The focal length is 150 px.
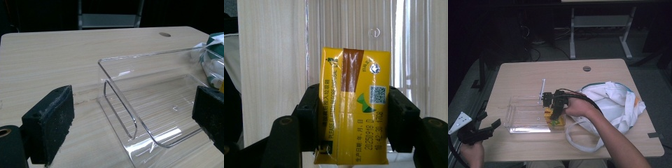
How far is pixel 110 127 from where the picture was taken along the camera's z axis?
23.8 centimetres

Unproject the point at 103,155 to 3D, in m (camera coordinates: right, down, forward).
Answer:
(-0.010, 0.094, 0.202)

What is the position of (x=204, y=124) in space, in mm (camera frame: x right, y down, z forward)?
(55, 24, 87)

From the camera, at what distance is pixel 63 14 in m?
1.25

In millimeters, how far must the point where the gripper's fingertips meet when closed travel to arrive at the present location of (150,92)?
206

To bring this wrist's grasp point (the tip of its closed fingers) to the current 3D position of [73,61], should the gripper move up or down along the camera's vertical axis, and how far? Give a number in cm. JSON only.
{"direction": "up", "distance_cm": 6.1}

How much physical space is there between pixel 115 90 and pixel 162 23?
5.592ft

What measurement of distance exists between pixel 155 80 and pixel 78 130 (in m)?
0.21

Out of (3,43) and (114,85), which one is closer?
(114,85)

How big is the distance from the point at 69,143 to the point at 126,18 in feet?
5.09

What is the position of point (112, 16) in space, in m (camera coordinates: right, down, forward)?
(0.005, -0.671, 1.507)

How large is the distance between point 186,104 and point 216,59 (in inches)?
6.28

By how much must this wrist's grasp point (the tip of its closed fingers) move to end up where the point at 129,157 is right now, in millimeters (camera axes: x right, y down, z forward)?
(7, 91, 89)

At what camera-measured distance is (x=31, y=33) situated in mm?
471

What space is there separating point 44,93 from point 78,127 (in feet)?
0.33

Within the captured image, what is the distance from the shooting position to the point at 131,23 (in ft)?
5.24

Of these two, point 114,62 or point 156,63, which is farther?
point 156,63

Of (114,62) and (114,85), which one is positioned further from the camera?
(114,62)

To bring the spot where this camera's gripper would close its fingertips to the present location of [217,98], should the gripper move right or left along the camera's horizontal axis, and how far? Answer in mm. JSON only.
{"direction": "right", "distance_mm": 41}

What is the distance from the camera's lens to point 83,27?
151.1 centimetres

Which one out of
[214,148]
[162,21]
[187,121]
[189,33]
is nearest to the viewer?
[214,148]

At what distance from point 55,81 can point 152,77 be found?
0.697 ft

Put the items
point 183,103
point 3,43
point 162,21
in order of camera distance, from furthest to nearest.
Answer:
point 162,21 → point 3,43 → point 183,103

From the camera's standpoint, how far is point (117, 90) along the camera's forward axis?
0.596 feet

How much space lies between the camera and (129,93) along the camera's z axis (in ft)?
0.99

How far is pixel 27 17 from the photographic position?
1.15 meters

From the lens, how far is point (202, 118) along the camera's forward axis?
8.9 cm
